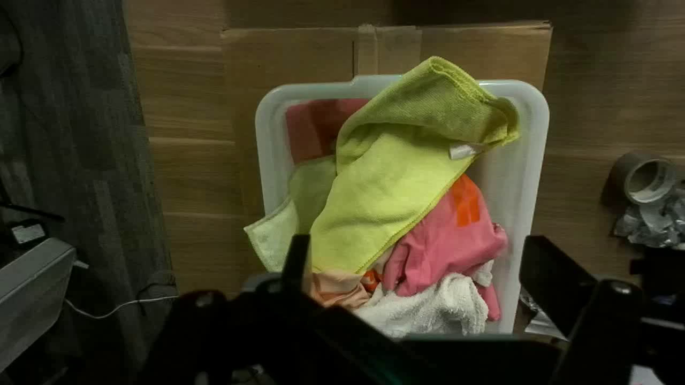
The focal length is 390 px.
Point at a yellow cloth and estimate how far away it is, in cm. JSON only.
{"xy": [434, 110], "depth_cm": 35.5}
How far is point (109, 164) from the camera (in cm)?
160.6
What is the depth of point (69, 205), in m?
1.704
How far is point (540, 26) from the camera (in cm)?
40.9
